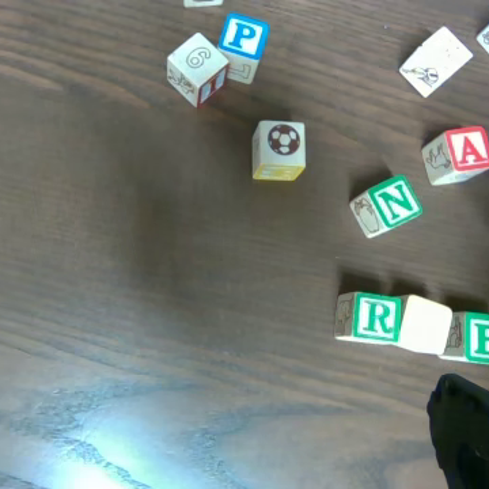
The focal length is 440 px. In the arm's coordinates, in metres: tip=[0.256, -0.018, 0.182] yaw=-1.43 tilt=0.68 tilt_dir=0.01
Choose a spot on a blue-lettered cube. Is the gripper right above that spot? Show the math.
Blue-lettered cube: at (246, 31)
Spot straight below the gripper: (174, 361)
Gap right in the picture ≈ 0.042 m
Gap up in the picture ≈ 0.216 m
Picture right, in the arm's axes = (cos(yaw), sin(yaw)) = (cos(-1.43), sin(-1.43)) = (0.140, -0.990)
Picture up, in the arm's axes = (-sin(yaw), cos(yaw)) = (0.990, 0.140)
Move = gap right * picture right + gap up * picture up = 0.042 * (0.140, -0.990) + 0.216 * (0.990, 0.140) = (0.220, -0.011) m
Goal = tip + move = (0.256, -0.018) + (0.220, -0.011) = (0.476, -0.029) m
Distance to move = sqrt(0.220^2 + (-0.011)^2) = 0.220 m
Lined up (within 0.02 m)? 0.220 >= 0.02, so no
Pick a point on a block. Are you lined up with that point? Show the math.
Block: at (442, 55)
Spot straight below the gripper: (174, 361)
Gap right in the picture ≈ 0.181 m
Gap up in the picture ≈ 0.209 m
Picture right, in the arm's axes = (cos(yaw), sin(yaw)) = (cos(-1.43), sin(-1.43)) = (0.140, -0.990)
Picture up, in the arm's axes = (-sin(yaw), cos(yaw)) = (0.990, 0.140)
Move = gap right * picture right + gap up * picture up = 0.181 * (0.140, -0.990) + 0.209 * (0.990, 0.140) = (0.232, -0.150) m
Goal = tip + move = (0.256, -0.018) + (0.232, -0.150) = (0.488, -0.168) m
Distance to move = sqrt(0.232^2 + (-0.150)^2) = 0.276 m
Lined up (within 0.02 m)? 0.276 >= 0.02, so no
